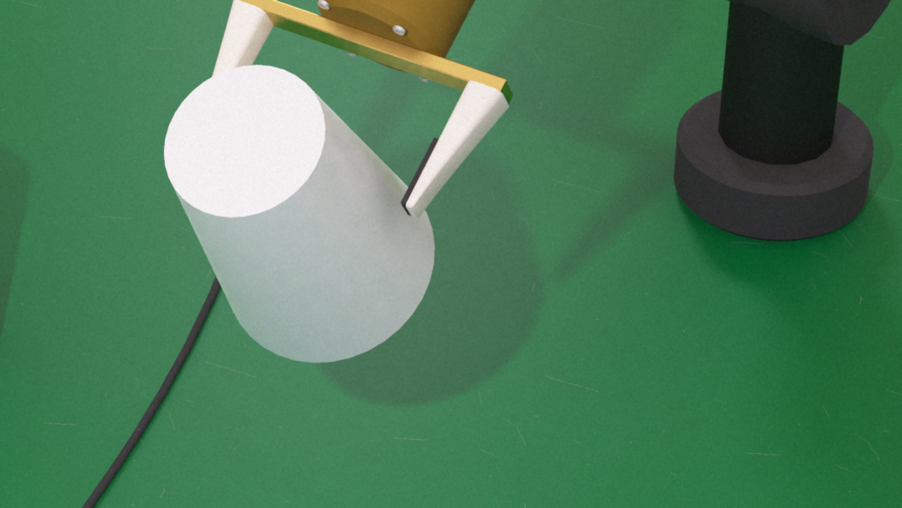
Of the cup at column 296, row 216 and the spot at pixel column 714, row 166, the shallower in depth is the cup at column 296, row 216.
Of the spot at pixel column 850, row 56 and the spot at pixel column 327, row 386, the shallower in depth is the spot at pixel column 327, row 386.
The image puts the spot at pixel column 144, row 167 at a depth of 4.3 ft.
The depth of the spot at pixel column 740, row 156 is 4.2 ft.
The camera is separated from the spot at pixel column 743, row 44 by 4.1 ft.
